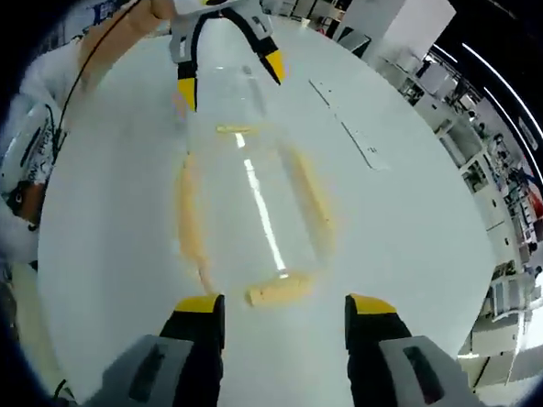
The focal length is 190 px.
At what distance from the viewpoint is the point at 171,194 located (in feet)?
0.656

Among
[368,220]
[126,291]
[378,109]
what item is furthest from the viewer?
[378,109]

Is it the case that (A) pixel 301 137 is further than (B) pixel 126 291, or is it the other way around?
(A) pixel 301 137

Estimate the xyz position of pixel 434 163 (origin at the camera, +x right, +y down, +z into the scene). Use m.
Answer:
(0.486, -0.130, 0.422)

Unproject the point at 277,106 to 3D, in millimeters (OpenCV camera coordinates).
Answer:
(9, -177, 322)

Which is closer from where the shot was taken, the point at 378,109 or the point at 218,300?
the point at 218,300

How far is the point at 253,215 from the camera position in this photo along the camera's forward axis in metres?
0.211

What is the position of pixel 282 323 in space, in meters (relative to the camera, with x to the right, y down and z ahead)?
(0.010, 0.117, 0.163)

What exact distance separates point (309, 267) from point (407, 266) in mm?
168

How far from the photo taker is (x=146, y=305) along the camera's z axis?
0.458 feet

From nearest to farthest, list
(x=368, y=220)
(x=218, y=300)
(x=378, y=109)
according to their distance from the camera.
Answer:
(x=218, y=300) → (x=368, y=220) → (x=378, y=109)

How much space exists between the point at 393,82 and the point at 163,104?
342.3 centimetres

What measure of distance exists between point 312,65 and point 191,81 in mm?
494

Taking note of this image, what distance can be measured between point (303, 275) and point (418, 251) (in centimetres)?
21.7

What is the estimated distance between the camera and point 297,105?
34.0cm

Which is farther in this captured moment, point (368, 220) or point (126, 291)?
point (368, 220)

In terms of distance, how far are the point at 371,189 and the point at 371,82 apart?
628mm

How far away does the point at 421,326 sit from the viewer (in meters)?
0.183

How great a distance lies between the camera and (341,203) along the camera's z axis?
24.9cm

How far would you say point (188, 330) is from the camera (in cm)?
6.7

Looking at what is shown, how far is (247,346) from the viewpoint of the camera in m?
0.145

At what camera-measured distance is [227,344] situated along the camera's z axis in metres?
0.143

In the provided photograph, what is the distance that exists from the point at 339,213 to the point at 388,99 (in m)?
0.621
